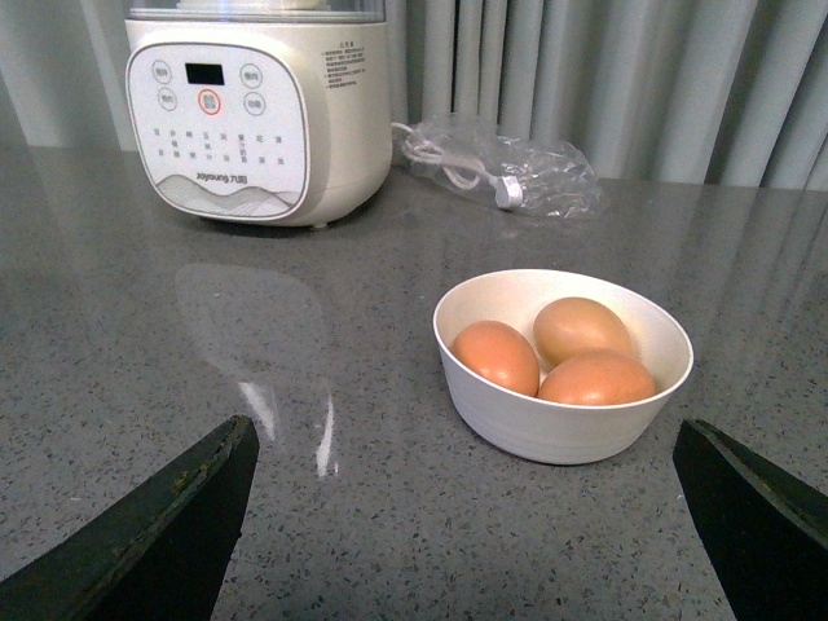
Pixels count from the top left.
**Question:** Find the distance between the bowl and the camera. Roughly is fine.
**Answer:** Roughly 207 millimetres.

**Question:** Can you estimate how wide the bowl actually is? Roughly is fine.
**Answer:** Roughly 105 millimetres.

